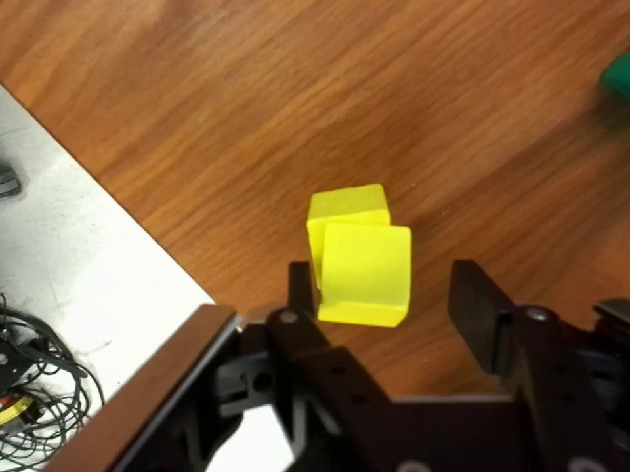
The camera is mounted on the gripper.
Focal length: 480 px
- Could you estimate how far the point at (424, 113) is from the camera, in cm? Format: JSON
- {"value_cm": 18.5}
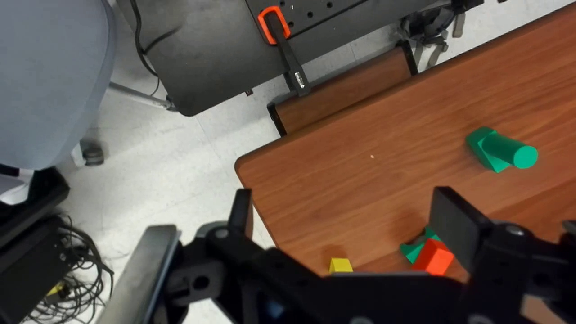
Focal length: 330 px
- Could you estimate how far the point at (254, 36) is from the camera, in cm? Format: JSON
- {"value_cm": 42.3}
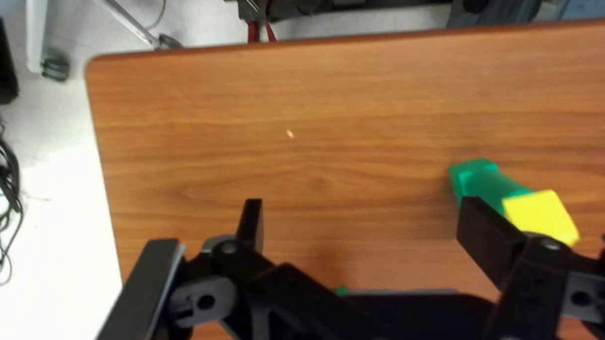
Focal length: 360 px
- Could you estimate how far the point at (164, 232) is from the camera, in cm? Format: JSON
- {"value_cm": 36.1}
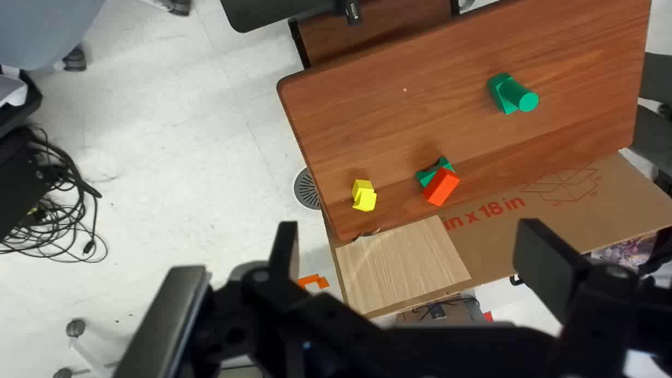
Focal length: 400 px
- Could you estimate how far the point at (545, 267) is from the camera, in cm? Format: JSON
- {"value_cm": 13.8}
